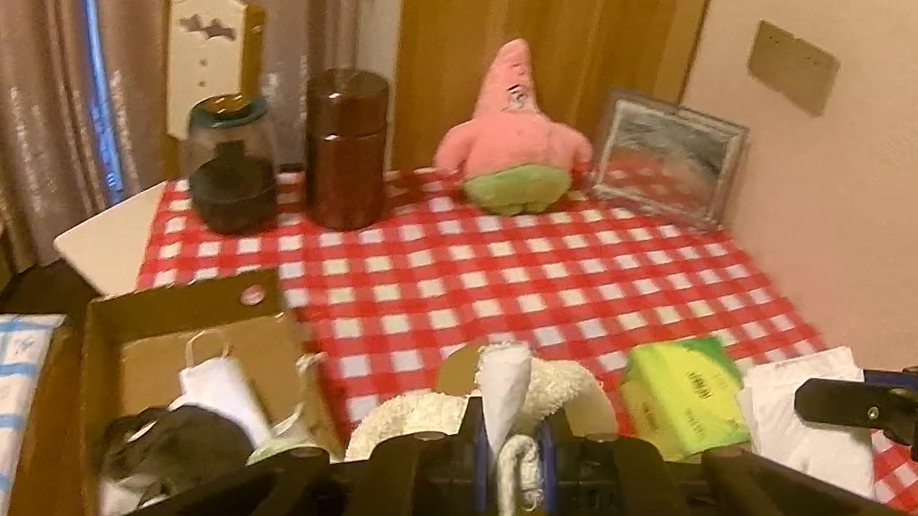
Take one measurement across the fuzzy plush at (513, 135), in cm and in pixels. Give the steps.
Actual span ~ 18.1 cm
Edge pixels: (477, 102), (569, 187)
Span in the image = sqrt((569 - 477)**2 + (187 - 102)**2) = 125 px
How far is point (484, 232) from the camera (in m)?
0.770
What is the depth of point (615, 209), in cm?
87.1
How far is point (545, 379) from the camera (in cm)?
13.6
